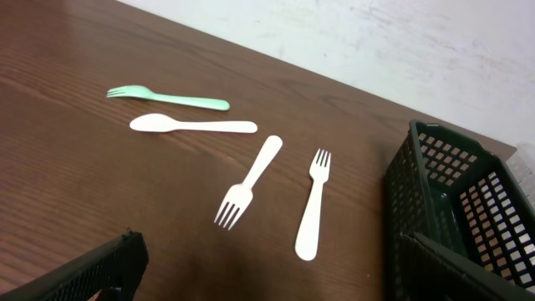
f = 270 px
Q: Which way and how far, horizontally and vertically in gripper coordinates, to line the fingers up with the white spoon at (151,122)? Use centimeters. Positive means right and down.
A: (-14, 4)
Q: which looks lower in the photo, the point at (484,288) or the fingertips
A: the point at (484,288)
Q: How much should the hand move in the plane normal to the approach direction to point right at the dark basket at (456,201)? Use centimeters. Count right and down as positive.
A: (26, 15)
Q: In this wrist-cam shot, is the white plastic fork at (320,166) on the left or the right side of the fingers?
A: right
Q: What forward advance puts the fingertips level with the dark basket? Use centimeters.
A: 23
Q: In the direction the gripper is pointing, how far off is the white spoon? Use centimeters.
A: 24
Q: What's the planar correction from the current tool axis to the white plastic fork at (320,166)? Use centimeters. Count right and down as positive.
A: (7, 11)
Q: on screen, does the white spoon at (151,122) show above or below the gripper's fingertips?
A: above
